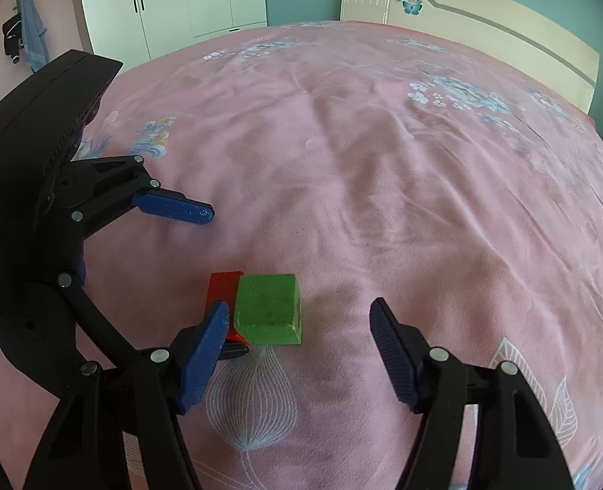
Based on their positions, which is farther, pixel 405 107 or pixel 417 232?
pixel 405 107

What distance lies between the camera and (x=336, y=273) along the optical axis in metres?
0.159

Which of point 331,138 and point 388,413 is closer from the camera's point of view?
point 388,413

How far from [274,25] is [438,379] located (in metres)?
2.768

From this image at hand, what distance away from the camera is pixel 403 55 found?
1.986 ft

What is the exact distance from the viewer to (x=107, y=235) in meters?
0.184

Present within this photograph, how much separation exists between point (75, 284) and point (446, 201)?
24.6 cm

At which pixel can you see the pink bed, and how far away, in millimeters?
(385, 173), 209 millimeters

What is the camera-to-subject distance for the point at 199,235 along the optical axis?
0.180 metres

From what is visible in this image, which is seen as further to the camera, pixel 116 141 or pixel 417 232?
pixel 116 141

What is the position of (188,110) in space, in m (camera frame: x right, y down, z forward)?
(-0.162, -0.193, 0.313)

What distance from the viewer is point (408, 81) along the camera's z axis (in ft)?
1.269

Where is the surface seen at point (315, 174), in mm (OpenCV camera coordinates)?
(12, -59, 214)

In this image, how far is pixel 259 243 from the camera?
0.568 feet

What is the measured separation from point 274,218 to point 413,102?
305 mm

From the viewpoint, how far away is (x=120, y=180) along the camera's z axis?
5.43 inches

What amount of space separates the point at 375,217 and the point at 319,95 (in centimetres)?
24.6

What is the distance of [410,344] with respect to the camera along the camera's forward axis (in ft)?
0.268
